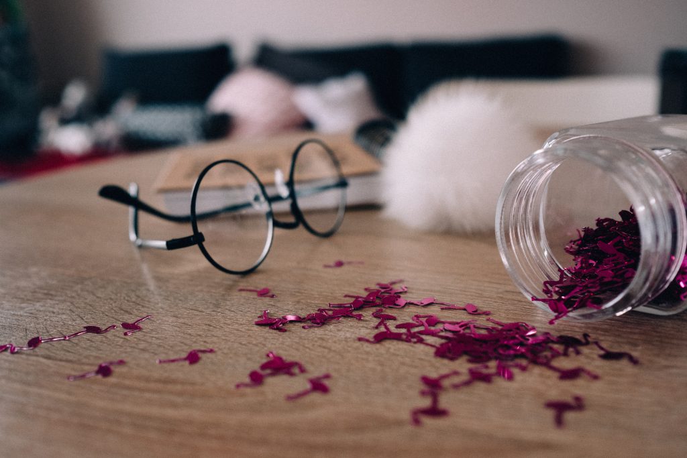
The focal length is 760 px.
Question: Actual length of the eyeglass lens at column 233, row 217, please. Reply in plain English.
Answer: It measures roughly 47 mm.

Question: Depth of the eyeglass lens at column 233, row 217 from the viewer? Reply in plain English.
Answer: That's 328 mm.

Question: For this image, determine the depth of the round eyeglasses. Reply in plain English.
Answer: 326 mm from the camera.

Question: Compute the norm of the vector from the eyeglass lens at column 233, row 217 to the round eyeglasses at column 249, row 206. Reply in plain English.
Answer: They're about 9 mm apart.

